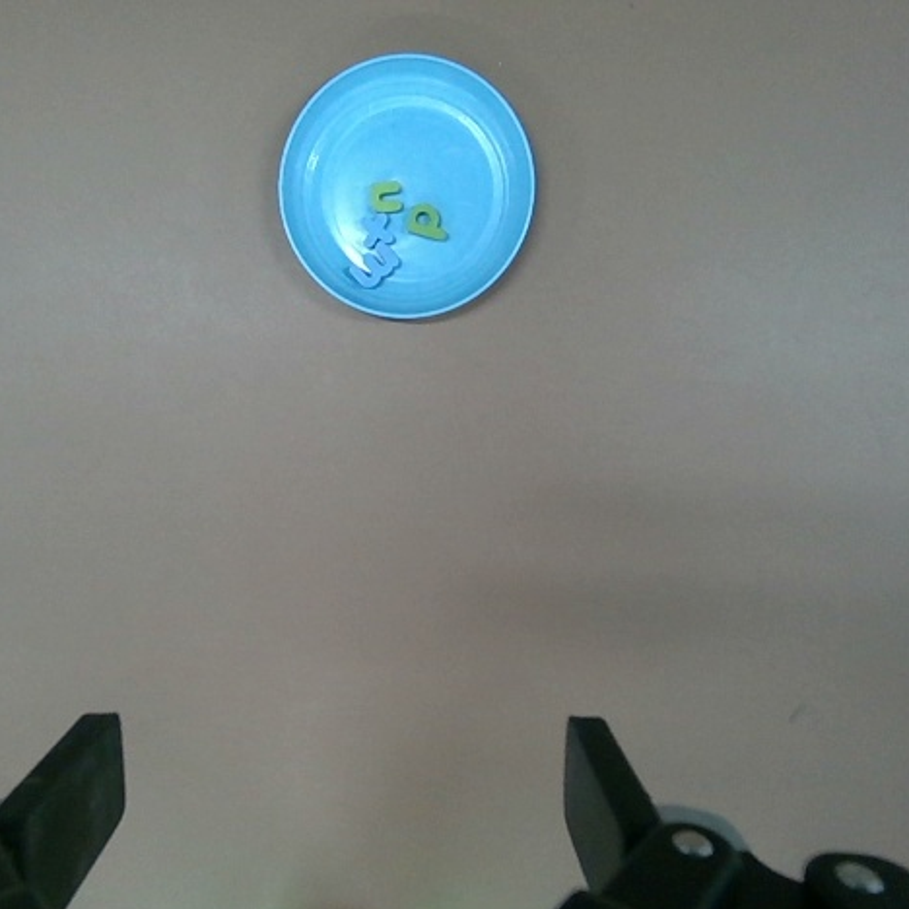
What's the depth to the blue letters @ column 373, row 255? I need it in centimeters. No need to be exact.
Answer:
61 centimeters
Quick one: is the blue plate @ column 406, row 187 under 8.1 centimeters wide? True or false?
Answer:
false
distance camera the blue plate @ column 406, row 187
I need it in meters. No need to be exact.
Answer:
0.60 meters
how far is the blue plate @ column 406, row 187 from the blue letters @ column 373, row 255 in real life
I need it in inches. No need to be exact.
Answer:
2 inches
